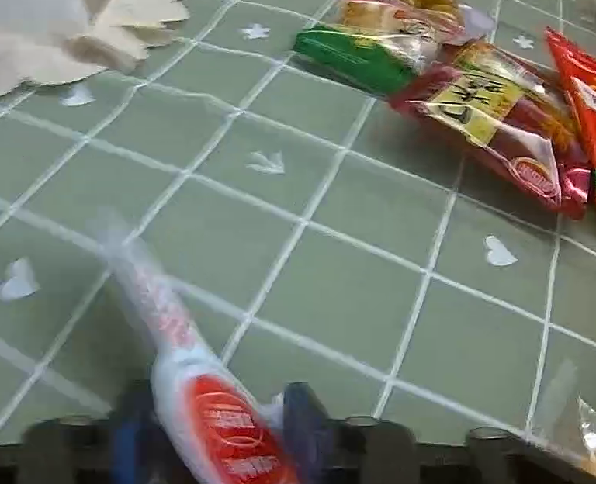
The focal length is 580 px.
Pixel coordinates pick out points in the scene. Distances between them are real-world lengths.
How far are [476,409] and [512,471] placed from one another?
103 millimetres

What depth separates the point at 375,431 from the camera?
9.4cm

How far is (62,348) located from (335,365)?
87 millimetres

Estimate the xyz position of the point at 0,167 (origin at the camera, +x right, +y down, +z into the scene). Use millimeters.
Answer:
(-123, -32, 217)

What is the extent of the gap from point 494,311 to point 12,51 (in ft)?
0.836

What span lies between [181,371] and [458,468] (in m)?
0.068

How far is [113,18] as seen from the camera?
0.290 m

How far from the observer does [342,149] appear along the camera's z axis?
247 mm

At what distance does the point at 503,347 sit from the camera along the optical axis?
19.3 centimetres

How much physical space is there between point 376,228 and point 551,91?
0.157m

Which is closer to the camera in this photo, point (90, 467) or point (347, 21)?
point (90, 467)

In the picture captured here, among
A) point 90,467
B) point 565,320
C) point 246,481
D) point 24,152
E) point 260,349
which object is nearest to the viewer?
point 90,467

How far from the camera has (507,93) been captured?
0.261 metres

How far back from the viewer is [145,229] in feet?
0.673

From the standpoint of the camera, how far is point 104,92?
0.256 m

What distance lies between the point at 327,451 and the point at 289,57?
0.236 meters

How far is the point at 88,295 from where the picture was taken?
0.183 metres

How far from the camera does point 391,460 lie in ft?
0.273

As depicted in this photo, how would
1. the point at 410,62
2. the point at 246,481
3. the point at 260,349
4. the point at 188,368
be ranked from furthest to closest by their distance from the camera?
the point at 410,62, the point at 260,349, the point at 188,368, the point at 246,481

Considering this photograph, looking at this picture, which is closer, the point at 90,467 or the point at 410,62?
the point at 90,467

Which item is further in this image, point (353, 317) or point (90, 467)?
point (353, 317)

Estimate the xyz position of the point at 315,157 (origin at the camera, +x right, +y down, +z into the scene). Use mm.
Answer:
(8, -36, 242)

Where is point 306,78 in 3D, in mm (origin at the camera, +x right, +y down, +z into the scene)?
(6, -81, 279)
